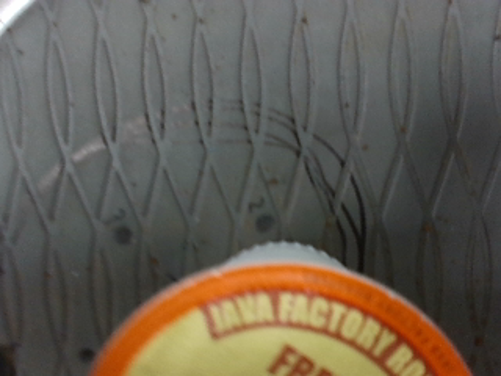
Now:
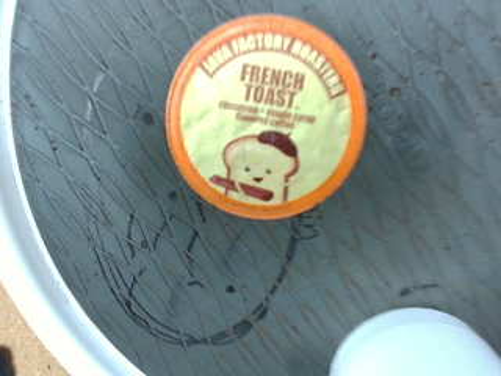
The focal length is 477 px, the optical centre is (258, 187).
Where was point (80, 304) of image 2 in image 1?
out of view
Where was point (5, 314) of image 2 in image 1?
out of view
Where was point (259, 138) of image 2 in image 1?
out of view
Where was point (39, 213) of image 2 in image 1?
out of view
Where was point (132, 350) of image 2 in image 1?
out of view
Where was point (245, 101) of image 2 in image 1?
out of view
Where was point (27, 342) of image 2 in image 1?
out of view
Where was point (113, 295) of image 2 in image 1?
out of view
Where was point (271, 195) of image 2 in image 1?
out of view
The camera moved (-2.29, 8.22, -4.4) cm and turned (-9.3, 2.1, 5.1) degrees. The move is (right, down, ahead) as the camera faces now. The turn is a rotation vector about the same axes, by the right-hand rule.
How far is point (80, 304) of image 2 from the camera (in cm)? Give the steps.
Same point in image 1: out of view, so can't triangulate
Depth ≈ 18.3 cm
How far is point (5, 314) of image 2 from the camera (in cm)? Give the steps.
Same point in image 1: out of view, so can't triangulate
Depth ≈ 18.3 cm
